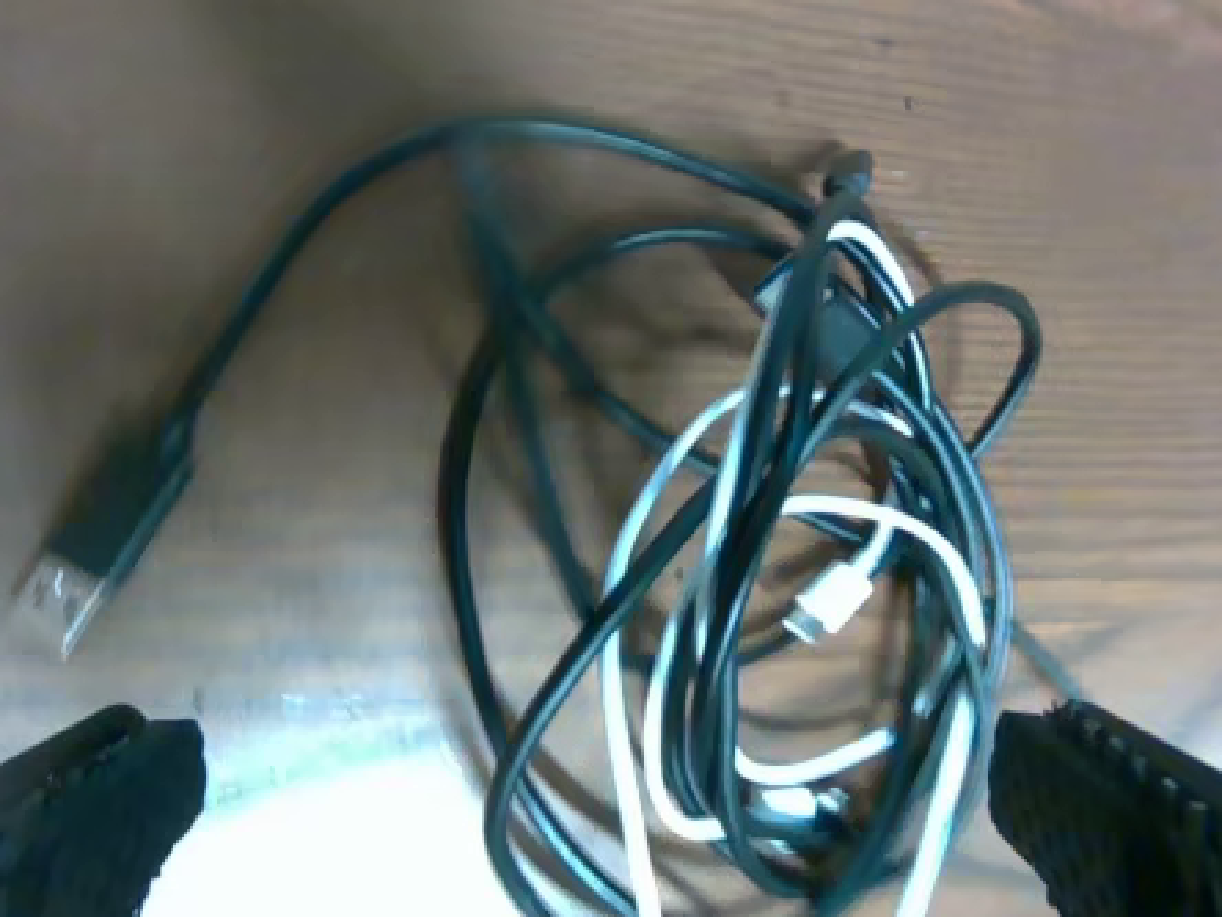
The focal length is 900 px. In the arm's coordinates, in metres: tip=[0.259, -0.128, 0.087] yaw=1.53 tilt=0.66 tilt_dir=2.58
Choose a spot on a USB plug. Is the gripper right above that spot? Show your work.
USB plug: at (138, 477)
Where the gripper would land: (429, 652)
Error right in the image: about -0.056 m
Error up in the image: about 0.035 m
Image right, in the arm's axes = (cos(yaw), sin(yaw)) = (cos(1.53), sin(1.53)) = (0.041, 0.999)
Image up, in the arm's axes = (-sin(yaw), cos(yaw)) = (-0.999, 0.041)
Move = error right * image right + error up * image up = -0.056 * (0.041, 0.999) + 0.035 * (-0.999, 0.041) = (-0.037, -0.055) m
New position = tip + move = (0.259, -0.128) + (-0.037, -0.055) = (0.222, -0.183) m
Distance to move = sqrt((-0.037)^2 + (-0.055)^2) = 0.066 m
Lined up (within 0.02 m)? 0.066 >= 0.02, so no
